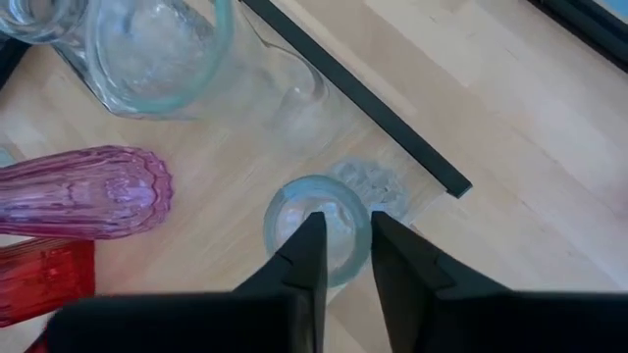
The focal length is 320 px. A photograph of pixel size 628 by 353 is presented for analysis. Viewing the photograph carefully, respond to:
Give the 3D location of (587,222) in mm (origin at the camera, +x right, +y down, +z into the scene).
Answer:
(273, 44, 313)

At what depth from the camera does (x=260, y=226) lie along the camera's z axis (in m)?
0.24

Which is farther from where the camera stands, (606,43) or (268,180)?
(606,43)

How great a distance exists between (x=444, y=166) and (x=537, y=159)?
21.9cm

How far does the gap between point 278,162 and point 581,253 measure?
12.45 inches

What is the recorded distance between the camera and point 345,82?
18.4 centimetres

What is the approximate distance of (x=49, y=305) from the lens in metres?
0.23

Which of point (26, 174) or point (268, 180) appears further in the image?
point (268, 180)

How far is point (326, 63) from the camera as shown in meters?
0.19

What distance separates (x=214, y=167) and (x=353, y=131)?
109 mm

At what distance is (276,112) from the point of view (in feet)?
0.77

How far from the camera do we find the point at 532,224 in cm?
32.4

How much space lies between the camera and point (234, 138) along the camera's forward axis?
0.24m

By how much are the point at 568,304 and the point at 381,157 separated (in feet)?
0.61

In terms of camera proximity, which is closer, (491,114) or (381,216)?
(381,216)

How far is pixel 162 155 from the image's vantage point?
252 millimetres

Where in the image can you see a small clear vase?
(293, 212)

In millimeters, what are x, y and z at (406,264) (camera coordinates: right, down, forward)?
(21, 19, 70)
